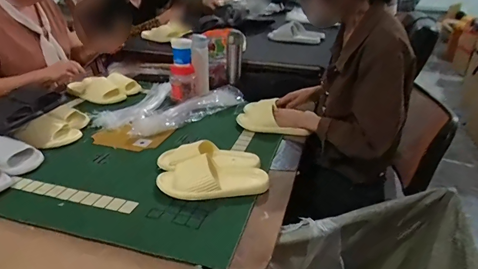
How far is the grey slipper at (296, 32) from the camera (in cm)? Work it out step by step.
Edges: (268, 33), (324, 38)
True size across the line of sight: about 30.5 cm
Size in the image = sqrt((324 - 268)^2 + (38 - 33)^2) = 56 px
Focal length: about 340 px
Distance = focal length * true size / size in the image = 340 * 30.5 / 56 = 185.2 cm
